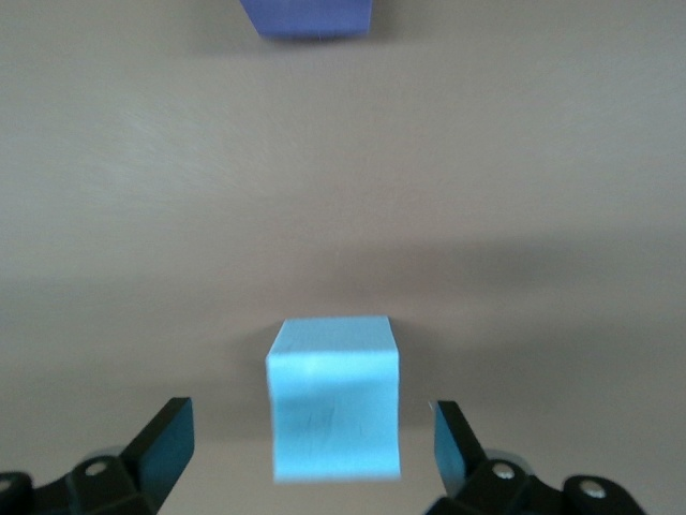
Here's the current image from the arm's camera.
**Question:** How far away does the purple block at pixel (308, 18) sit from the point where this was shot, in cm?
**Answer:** 19.5 cm from the camera.

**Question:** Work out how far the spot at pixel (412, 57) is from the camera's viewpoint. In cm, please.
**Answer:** That's 22.5 cm.

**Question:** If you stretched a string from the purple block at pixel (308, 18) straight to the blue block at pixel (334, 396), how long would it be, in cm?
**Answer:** About 17.2 cm.

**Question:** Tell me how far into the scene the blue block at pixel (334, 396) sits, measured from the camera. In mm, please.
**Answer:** The depth is 166 mm.

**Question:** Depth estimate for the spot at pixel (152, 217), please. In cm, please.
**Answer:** The depth is 23.6 cm.

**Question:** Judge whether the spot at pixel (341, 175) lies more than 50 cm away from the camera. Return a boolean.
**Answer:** False

